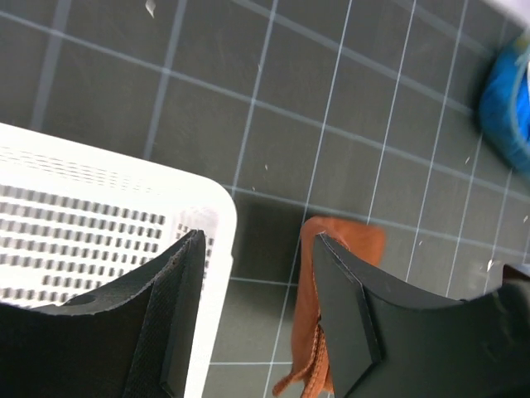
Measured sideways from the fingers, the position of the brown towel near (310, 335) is 3.9 cm right.
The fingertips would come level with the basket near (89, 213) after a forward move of 11.9 cm.
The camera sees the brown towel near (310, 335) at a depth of 25.8 cm.
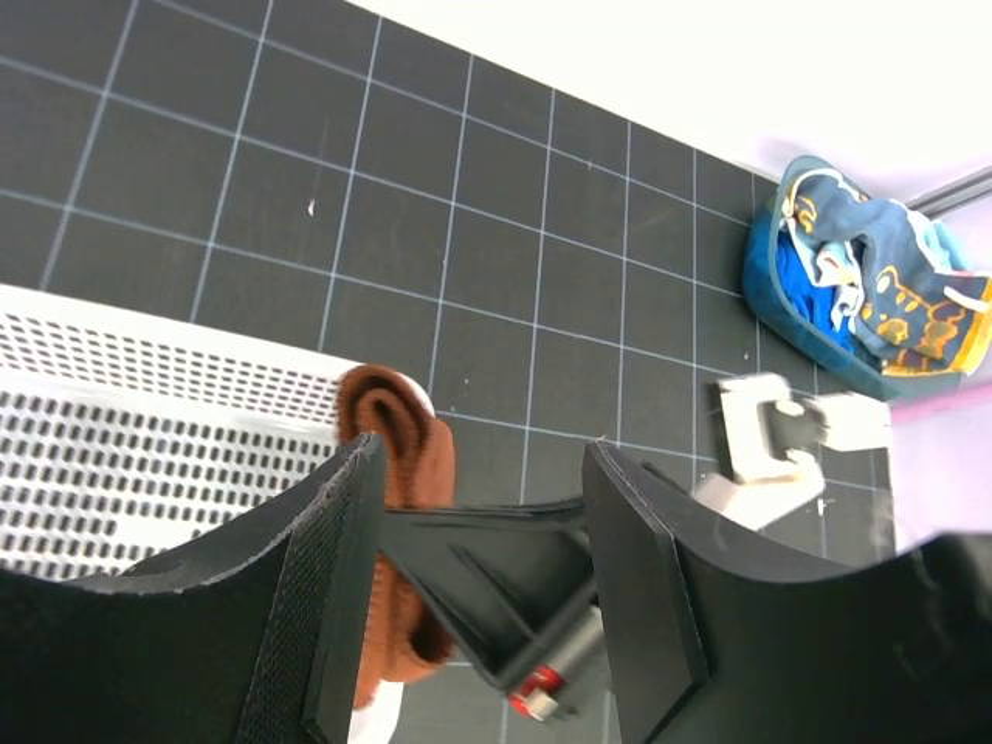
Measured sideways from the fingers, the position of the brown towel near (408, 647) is 3.3 cm left.
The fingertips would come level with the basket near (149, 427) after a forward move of 18.4 cm.
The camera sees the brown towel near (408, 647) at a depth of 24.6 cm.
